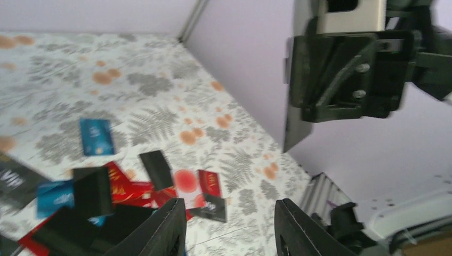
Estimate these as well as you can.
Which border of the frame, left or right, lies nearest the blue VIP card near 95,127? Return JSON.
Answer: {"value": "left"}
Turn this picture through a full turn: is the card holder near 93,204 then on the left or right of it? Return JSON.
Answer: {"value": "left"}
